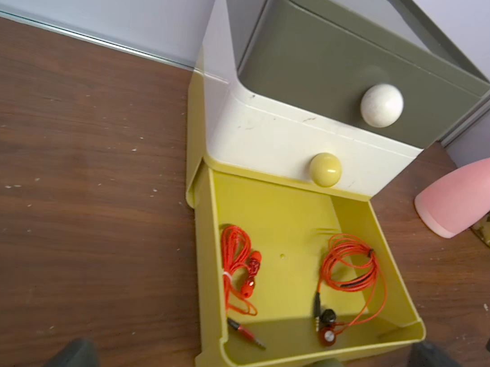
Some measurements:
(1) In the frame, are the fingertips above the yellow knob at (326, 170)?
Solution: no
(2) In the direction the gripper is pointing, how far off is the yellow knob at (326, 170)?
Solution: 17.5 cm
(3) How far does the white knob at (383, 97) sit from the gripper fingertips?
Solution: 17.9 cm
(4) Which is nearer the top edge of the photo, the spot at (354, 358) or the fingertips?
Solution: the fingertips
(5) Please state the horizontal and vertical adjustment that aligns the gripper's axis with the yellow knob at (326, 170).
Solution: 5.8 cm to the right, 2.7 cm down
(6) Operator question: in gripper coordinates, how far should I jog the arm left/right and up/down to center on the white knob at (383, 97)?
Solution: 8.7 cm to the right, 3.8 cm up
